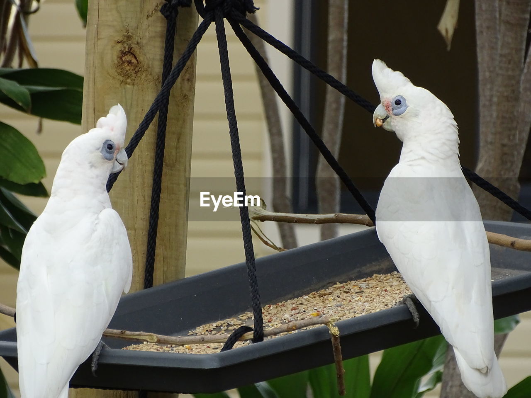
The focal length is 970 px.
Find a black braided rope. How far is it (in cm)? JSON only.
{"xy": [238, 174], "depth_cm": 106.6}
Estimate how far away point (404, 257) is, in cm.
111.3
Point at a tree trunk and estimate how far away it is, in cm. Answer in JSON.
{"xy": [275, 146], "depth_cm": 172.8}
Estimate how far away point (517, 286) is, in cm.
107.9
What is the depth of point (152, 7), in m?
1.202
